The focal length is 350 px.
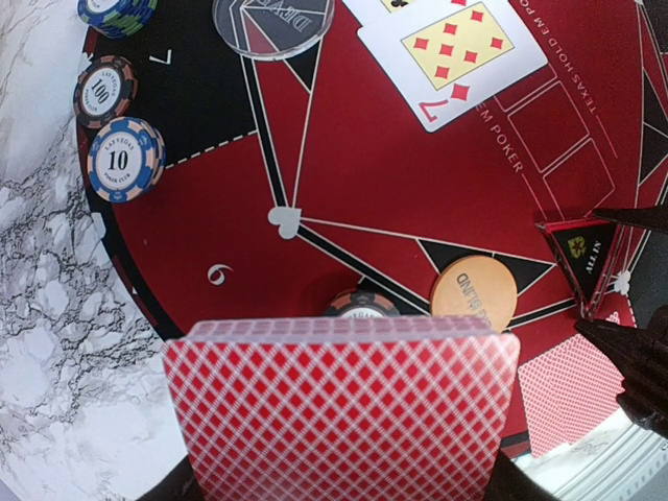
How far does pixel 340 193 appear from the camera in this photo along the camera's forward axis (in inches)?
6.42

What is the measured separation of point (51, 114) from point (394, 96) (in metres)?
0.20

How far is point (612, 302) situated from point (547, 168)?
99 mm

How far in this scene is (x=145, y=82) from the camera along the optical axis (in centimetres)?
14.9

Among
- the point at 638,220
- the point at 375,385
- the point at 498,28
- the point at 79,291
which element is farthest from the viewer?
the point at 79,291

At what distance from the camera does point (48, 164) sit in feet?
0.51

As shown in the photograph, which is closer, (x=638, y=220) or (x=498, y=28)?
(x=638, y=220)

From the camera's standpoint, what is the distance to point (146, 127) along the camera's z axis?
5.61 inches

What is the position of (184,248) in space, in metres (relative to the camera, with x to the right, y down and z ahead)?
(-0.079, -0.004, 0.166)

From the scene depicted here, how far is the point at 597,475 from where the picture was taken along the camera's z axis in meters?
0.21

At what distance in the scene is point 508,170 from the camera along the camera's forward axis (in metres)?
0.16

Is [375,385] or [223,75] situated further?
[223,75]

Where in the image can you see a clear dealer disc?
(273,21)

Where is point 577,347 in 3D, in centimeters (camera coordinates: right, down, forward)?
(14.8, 5.6, 18.1)

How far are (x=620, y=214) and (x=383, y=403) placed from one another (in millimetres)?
163

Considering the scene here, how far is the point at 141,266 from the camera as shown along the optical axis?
0.17 metres

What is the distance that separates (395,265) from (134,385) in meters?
0.17

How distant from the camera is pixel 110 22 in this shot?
123mm
